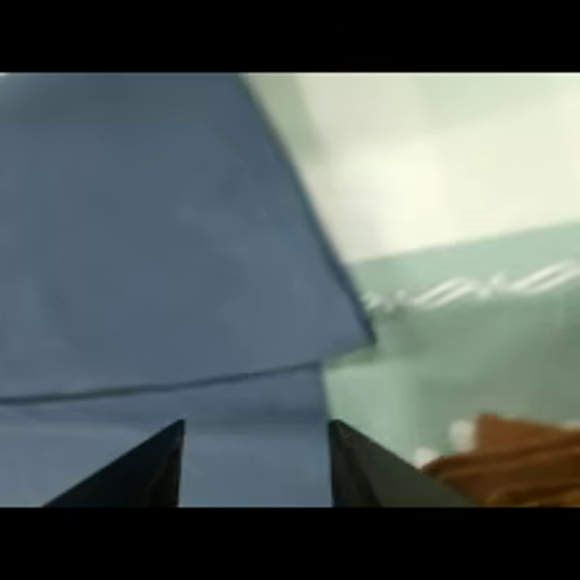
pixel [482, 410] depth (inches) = 9.7
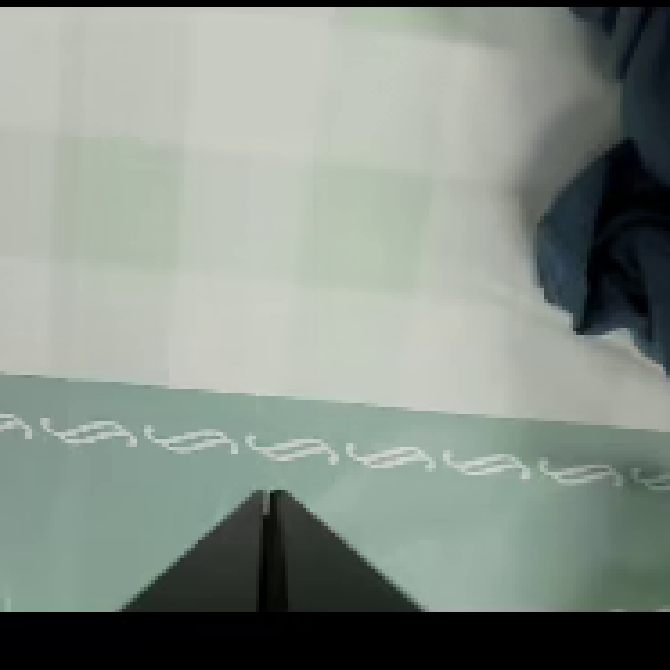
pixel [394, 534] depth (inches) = 12.8
